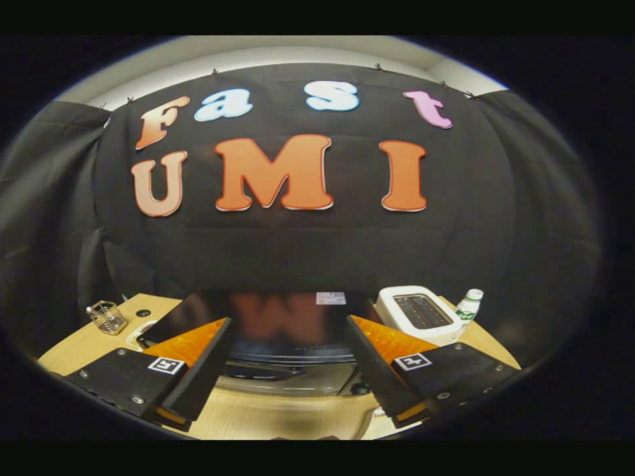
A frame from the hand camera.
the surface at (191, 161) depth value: 21.8 inches
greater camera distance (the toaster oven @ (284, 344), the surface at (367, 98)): The surface at (367, 98)
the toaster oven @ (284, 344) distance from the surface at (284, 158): 20.2 inches
